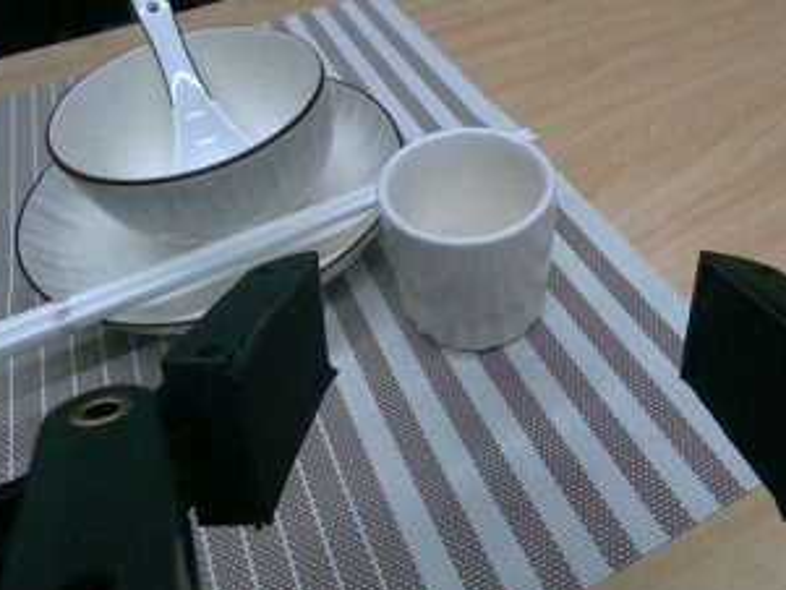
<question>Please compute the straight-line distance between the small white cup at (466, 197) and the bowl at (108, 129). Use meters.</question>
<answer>~0.171 m.</answer>
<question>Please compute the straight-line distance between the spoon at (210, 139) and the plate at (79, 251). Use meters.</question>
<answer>~0.084 m.</answer>
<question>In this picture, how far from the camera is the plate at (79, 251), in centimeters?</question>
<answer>~27.2 cm.</answer>
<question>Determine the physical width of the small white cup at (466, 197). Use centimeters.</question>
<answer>~6.1 cm.</answer>
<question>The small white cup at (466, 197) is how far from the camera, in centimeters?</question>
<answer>~23.7 cm.</answer>
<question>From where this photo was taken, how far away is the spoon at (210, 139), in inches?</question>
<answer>~10.6 in.</answer>
